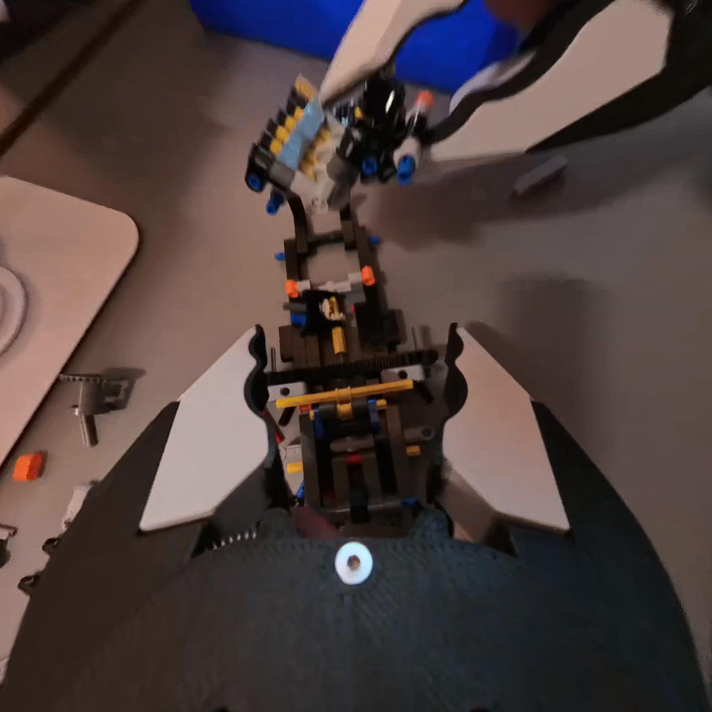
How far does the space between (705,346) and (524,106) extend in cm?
17.7

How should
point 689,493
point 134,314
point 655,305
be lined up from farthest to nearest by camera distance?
point 134,314, point 655,305, point 689,493

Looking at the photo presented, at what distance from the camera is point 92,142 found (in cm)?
25.3

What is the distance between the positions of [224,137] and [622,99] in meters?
0.26

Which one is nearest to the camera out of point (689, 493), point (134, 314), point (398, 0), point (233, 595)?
point (233, 595)

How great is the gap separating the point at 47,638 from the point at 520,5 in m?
0.22

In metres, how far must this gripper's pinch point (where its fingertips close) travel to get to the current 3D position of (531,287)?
0.12

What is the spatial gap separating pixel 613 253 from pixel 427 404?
15.4cm

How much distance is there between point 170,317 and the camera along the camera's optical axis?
0.20m

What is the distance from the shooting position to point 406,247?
8.04 inches

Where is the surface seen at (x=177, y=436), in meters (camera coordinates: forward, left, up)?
(0.076, 0.046, -0.021)

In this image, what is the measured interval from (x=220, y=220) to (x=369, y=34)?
0.546 feet

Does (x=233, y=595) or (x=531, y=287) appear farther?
(x=531, y=287)

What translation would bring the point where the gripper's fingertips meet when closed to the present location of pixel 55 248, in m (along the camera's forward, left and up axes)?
(0.071, 0.224, 0.065)

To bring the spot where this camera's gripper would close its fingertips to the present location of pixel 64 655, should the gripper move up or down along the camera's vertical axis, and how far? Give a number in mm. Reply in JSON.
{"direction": "down", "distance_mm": 59}

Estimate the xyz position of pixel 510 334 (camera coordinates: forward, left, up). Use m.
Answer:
(0.183, -0.095, 0.013)

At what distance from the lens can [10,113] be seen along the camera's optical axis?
27.1 cm

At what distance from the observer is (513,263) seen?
0.20 metres

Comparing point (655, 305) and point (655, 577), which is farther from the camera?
point (655, 305)

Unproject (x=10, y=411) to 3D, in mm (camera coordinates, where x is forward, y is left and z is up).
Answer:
(191, 221, -36)

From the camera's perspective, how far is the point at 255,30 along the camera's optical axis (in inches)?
10.13

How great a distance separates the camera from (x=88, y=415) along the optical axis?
0.19 metres

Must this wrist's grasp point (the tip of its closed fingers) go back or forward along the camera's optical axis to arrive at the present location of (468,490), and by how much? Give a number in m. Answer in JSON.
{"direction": "back", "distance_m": 0.088}

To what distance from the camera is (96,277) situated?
0.21m

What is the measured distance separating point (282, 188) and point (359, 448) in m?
0.13

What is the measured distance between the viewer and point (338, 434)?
15.5cm

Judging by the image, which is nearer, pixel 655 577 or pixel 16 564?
pixel 655 577
